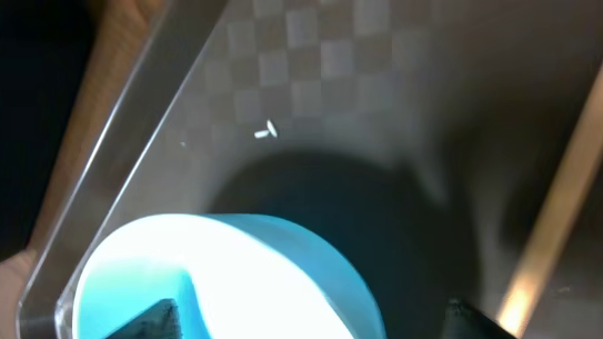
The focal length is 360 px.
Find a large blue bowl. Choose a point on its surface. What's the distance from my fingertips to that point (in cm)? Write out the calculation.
Where the fingertips would meet: pixel (316, 330), depth ≈ 9.5 cm
Large blue bowl: pixel (270, 293), depth ≈ 14.9 cm
Ahead = object depth − fingertip depth = 14.9 − 9.5 = 5.4 cm
Right of the fingertips ≈ -1.9 cm
Down from the fingertips ≈ 0.5 cm
Straight-line distance = √(ahead² + right² + down²) = √(5.4² + (-1.9)² + 0.5²) = 5.7 cm
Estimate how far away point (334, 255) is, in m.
0.134
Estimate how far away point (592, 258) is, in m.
0.110
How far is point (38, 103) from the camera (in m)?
0.163
